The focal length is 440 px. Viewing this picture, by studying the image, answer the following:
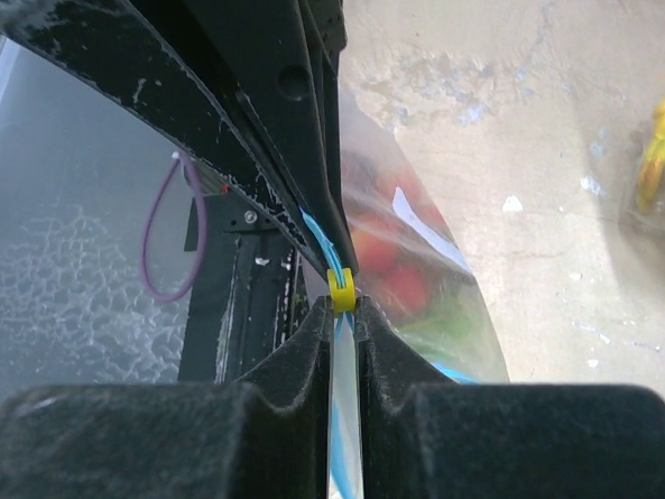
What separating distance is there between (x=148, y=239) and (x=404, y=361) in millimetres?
481

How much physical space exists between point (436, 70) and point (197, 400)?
50.7cm

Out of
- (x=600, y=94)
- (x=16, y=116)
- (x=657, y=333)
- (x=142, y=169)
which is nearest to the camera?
(x=657, y=333)

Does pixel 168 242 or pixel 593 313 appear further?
pixel 168 242

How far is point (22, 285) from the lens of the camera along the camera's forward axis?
21.49 inches

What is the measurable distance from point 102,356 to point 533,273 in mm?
443

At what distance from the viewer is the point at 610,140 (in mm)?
393

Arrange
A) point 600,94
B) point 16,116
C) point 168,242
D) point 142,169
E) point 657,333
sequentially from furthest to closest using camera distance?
1. point 16,116
2. point 142,169
3. point 168,242
4. point 600,94
5. point 657,333

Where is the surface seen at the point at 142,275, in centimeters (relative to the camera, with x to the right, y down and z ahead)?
(-21.1, 2.9, 49.6)

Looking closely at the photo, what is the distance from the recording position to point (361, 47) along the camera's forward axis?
523 mm

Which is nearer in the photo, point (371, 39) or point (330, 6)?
point (330, 6)

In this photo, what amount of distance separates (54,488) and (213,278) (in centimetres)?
44.8

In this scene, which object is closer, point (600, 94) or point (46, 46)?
point (46, 46)

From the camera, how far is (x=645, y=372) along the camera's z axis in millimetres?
325

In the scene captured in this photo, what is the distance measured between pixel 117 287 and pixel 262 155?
444mm

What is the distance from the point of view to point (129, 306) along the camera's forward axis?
1.600 ft

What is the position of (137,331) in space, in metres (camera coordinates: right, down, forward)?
(-0.208, 0.087, 0.473)

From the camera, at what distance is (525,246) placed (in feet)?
1.265

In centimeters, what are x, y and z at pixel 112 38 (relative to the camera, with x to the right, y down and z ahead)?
(-4.5, -4.3, 9.2)

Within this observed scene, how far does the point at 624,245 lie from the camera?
14.18 inches

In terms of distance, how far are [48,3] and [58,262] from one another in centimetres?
53.9

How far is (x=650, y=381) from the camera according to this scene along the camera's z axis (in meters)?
0.322

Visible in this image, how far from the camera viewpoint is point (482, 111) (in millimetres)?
444
